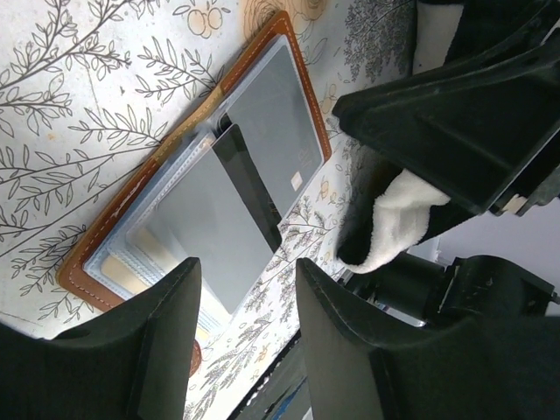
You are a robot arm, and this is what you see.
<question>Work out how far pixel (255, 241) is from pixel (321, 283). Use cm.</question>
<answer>9.4 cm</answer>
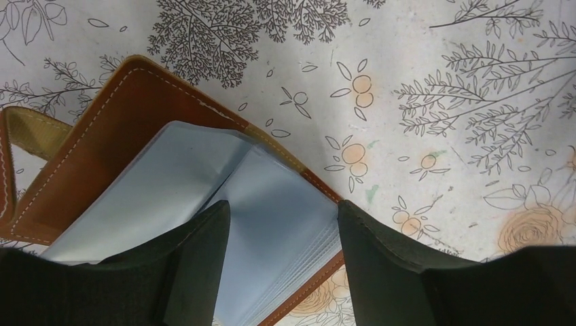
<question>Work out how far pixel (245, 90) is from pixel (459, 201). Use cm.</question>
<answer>13.8 cm</answer>
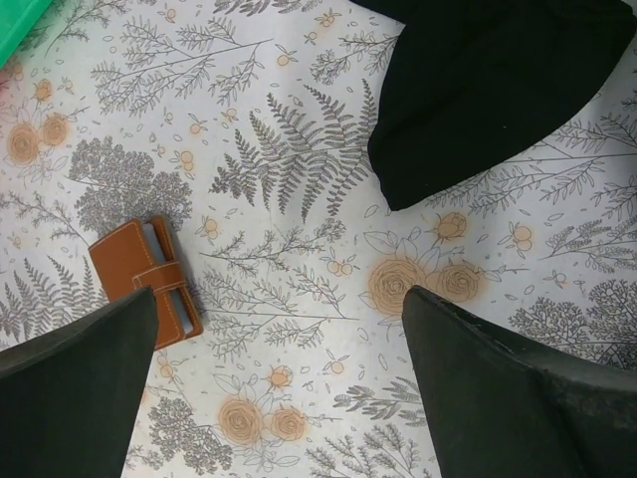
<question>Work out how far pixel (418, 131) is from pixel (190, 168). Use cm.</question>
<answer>18.0 cm</answer>
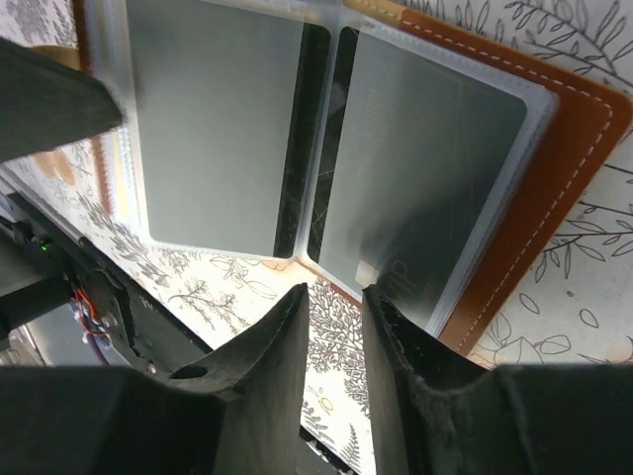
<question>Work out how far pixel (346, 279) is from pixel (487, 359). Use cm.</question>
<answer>5.5 cm</answer>
